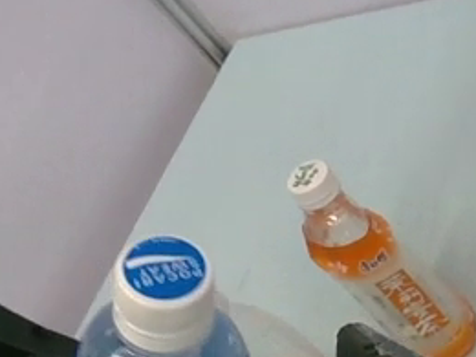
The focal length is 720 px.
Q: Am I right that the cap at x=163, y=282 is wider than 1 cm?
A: Yes
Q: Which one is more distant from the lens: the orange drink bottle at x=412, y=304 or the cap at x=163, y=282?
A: The orange drink bottle
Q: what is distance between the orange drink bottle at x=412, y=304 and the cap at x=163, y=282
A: 348 mm
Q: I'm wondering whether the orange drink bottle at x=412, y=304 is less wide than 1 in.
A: No
